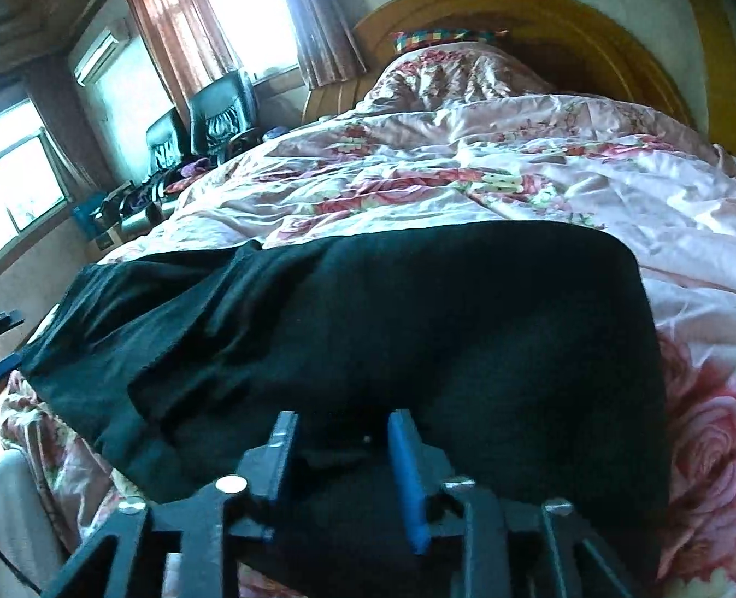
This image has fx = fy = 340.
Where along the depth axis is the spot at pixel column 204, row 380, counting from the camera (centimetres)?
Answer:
18.1
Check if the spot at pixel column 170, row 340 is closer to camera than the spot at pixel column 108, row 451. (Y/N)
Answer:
N
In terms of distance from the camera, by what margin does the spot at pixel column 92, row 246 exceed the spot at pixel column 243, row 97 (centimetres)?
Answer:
71.1
